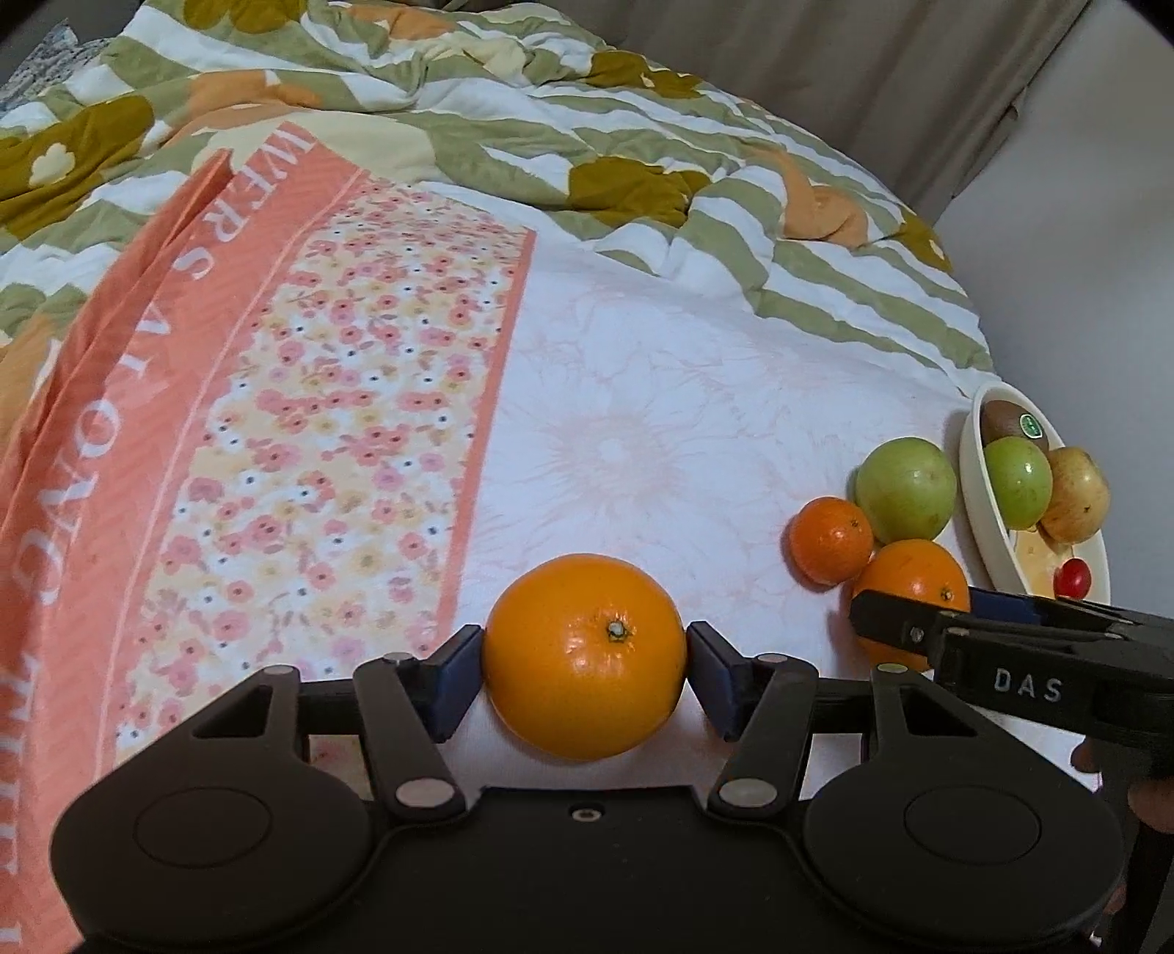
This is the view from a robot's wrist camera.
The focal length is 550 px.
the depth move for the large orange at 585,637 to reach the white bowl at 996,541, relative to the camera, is farther
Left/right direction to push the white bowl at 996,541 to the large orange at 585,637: left.
